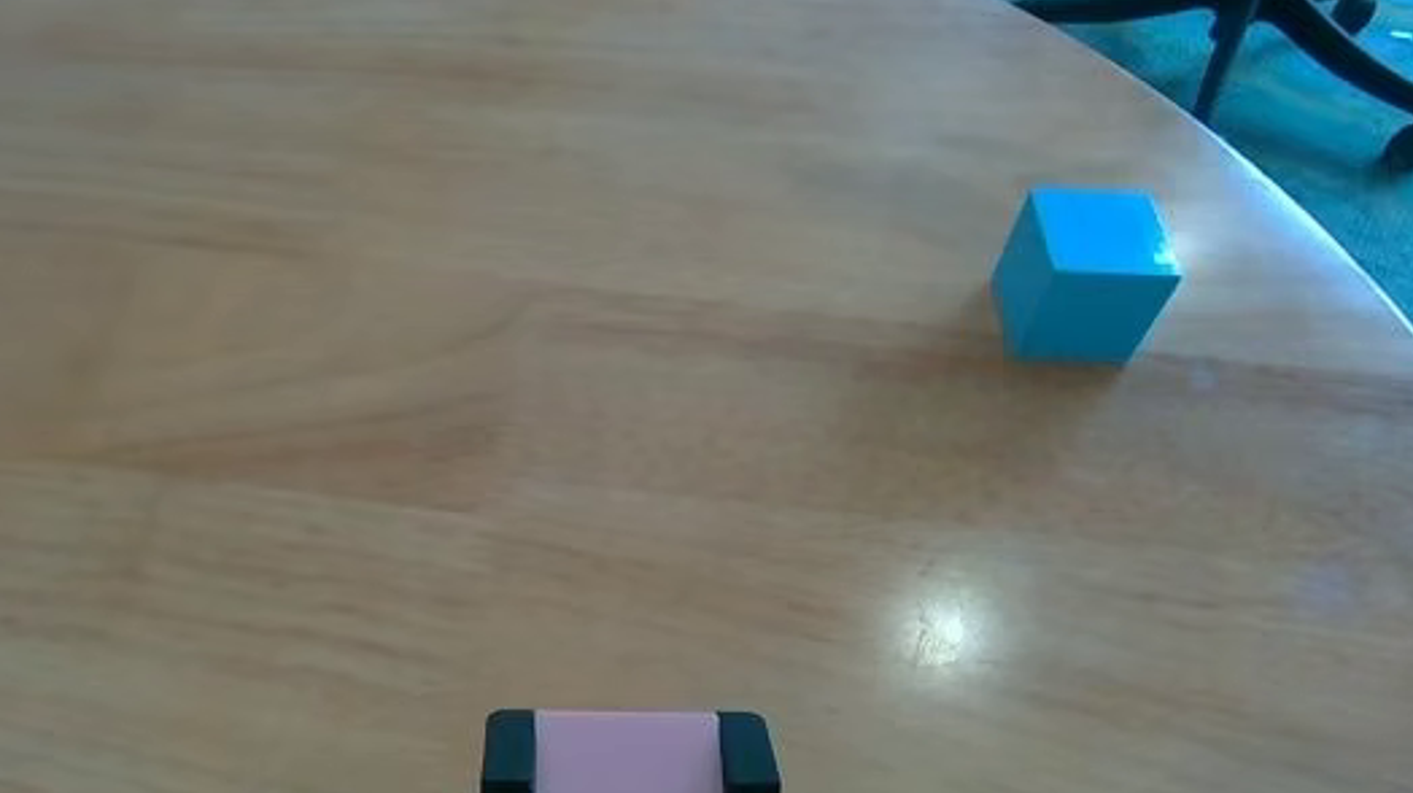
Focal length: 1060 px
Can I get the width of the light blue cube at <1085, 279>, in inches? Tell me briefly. For the light blue cube at <1085, 279>, the width is 1.7 inches.
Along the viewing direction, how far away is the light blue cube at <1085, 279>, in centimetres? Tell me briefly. In this image, the depth of the light blue cube at <1085, 279> is roughly 24.7 centimetres.
